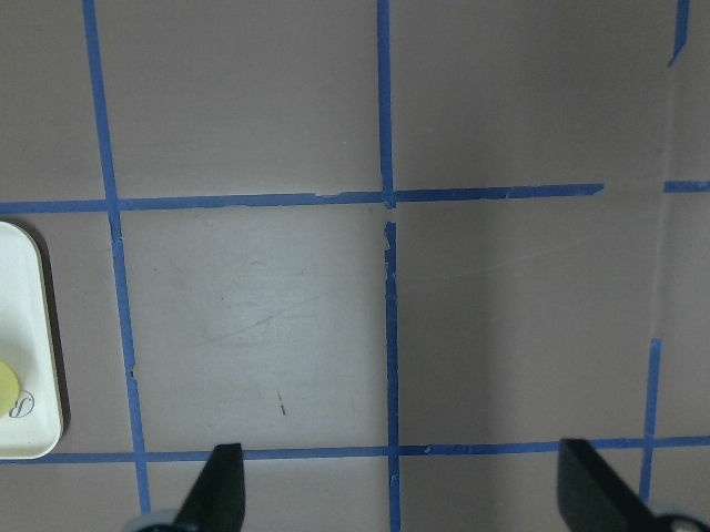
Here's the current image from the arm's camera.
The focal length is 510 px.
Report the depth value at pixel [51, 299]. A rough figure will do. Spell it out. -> Four hundred sixty-five millimetres
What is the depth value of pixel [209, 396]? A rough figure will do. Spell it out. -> Four hundred eighty-two millimetres
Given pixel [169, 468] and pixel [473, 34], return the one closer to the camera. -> Pixel [473, 34]
